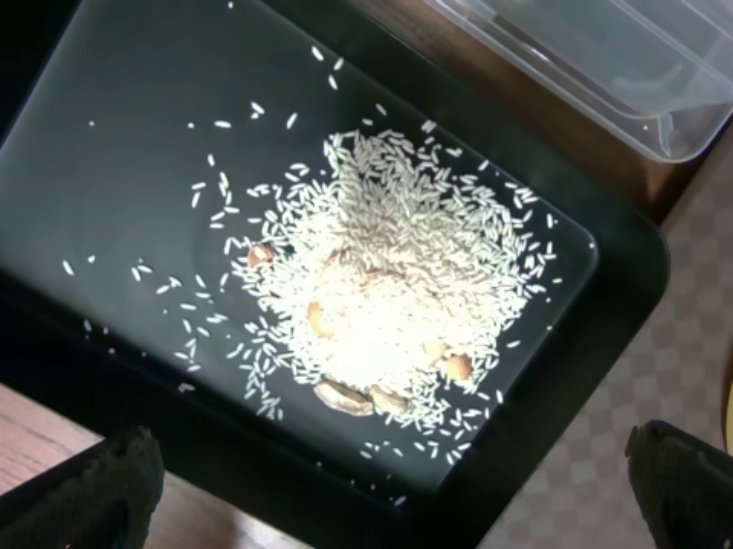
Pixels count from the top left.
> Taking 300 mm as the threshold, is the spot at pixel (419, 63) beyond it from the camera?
No.
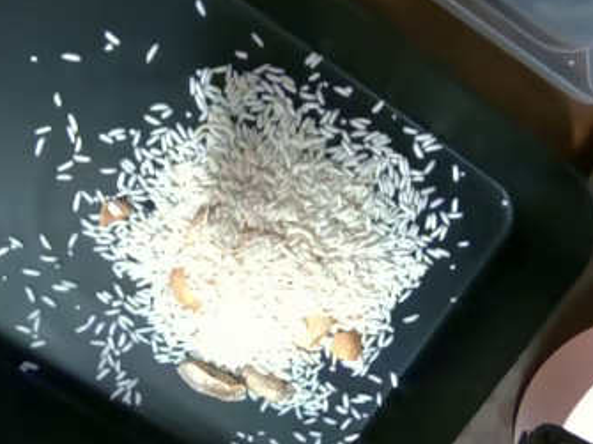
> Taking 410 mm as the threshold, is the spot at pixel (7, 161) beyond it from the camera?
No.
